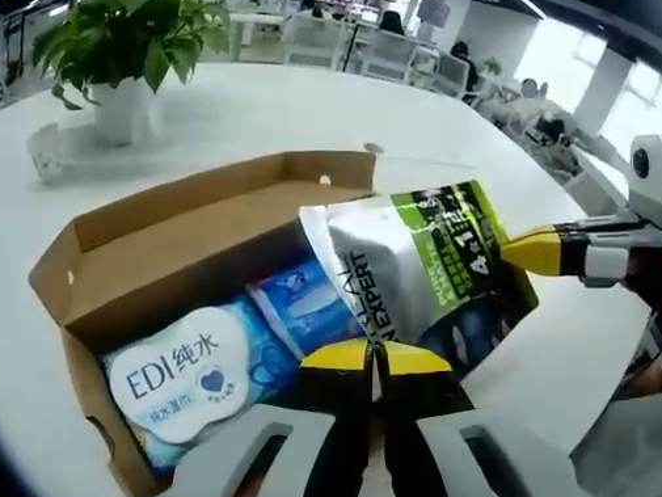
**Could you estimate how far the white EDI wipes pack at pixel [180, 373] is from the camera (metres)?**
0.144

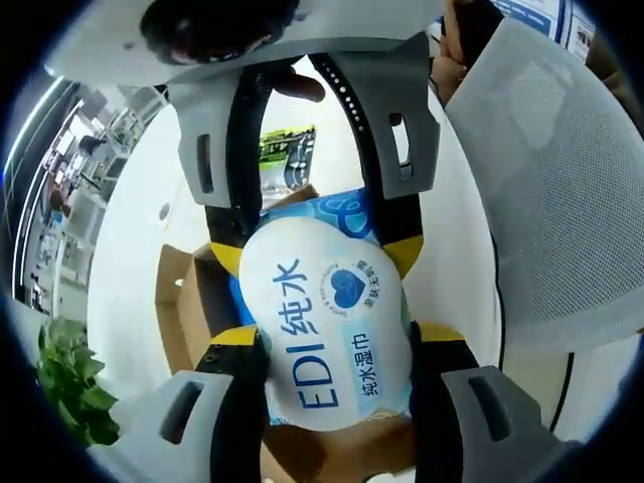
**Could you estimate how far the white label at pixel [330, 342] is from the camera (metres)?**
0.083

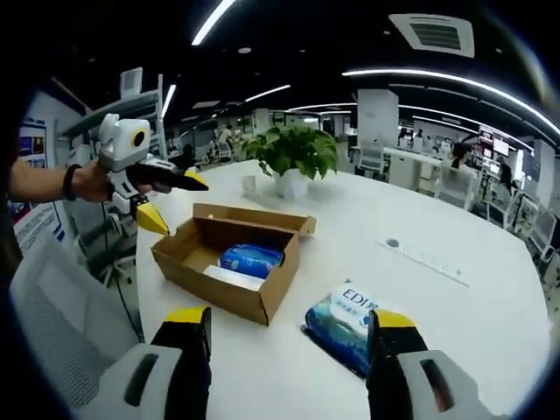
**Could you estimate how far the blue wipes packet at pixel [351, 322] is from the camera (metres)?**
0.198

